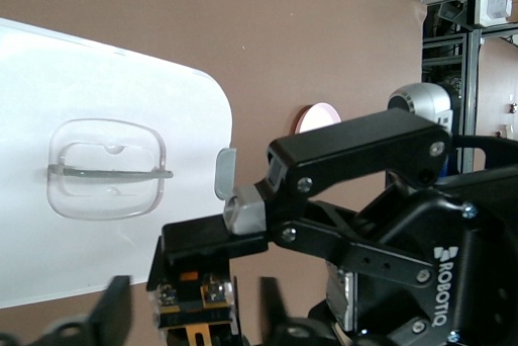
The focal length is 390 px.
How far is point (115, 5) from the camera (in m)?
0.54
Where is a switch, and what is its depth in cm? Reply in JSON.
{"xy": [197, 304], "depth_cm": 13.4}
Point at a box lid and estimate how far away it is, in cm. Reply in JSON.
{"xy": [5, 169], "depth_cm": 31.6}
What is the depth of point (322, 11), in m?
0.88
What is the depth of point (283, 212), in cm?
13.7
